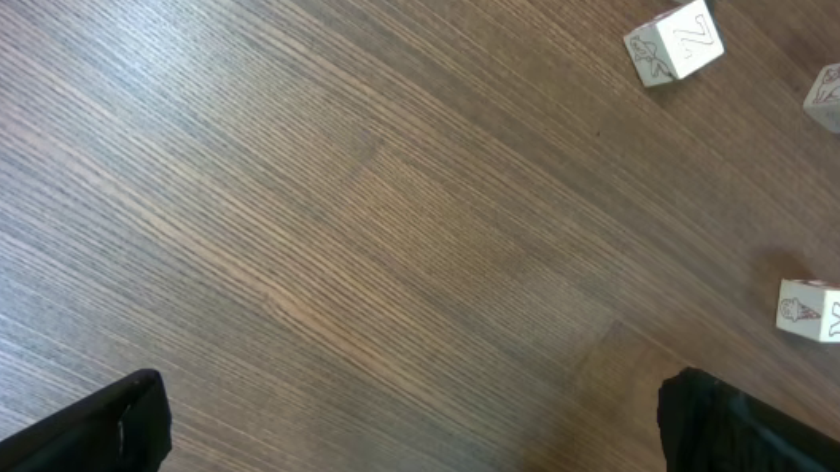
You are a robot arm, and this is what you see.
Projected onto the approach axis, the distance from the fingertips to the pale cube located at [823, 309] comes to 6 inches.
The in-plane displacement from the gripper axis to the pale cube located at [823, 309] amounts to 9 inches to the right and 4 inches down.
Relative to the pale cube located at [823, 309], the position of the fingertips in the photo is lower.
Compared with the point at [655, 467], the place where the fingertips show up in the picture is higher.
